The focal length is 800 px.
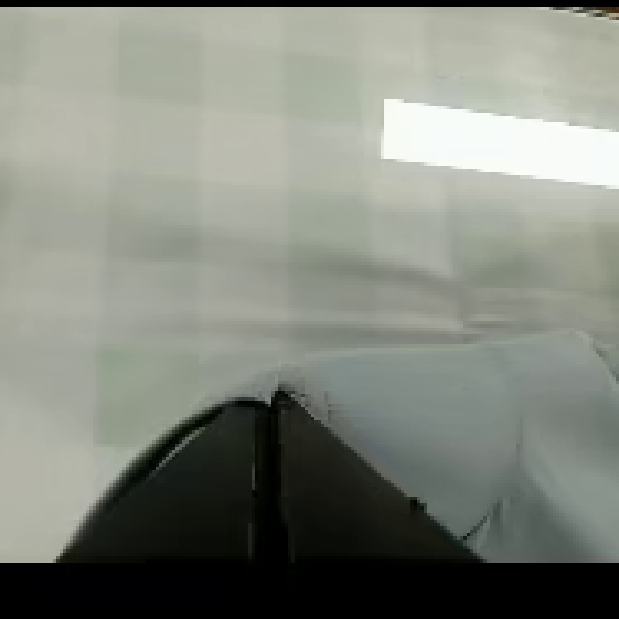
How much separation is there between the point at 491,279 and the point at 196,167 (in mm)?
138

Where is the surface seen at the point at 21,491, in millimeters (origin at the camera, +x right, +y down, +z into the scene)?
(-99, 63, 272)

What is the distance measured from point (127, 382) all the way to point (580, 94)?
27.4 centimetres

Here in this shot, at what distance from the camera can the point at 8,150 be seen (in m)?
0.32

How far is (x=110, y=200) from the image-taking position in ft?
1.05

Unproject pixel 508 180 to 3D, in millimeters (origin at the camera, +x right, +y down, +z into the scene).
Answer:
(94, -61, 379)

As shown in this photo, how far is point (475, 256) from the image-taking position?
1.175 feet

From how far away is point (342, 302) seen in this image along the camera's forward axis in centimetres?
33.2

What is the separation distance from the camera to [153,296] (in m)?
0.31

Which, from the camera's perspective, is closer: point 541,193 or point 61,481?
point 61,481

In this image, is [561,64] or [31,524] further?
[561,64]

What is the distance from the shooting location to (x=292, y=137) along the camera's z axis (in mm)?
355

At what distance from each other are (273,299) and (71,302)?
8.0 cm

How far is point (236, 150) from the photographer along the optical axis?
34.5 cm

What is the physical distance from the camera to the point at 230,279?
0.32 m

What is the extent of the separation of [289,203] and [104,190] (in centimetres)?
7.8

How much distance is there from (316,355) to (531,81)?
0.20 m

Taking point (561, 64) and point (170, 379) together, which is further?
point (561, 64)

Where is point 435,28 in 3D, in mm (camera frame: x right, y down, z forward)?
(64, -143, 403)

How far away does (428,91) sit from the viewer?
38.5cm

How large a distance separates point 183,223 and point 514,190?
0.16m
